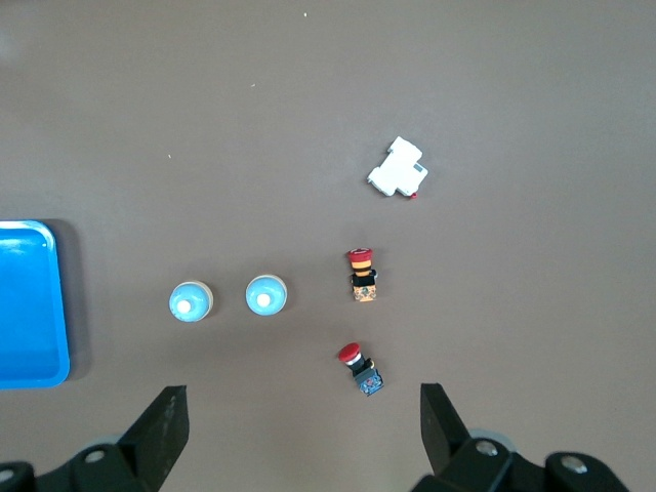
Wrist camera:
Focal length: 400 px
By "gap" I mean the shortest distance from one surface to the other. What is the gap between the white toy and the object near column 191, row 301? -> 29 cm.
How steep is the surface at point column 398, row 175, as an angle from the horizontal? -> 1°.
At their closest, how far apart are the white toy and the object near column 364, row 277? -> 8 cm.
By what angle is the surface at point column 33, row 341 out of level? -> 1°.
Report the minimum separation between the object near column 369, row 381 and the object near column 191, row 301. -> 21 cm.
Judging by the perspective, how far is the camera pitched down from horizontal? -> 84°.
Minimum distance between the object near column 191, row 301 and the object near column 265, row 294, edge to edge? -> 6 cm.
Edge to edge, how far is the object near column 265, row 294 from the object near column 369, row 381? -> 11 cm.
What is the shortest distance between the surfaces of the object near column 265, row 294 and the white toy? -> 20 cm.
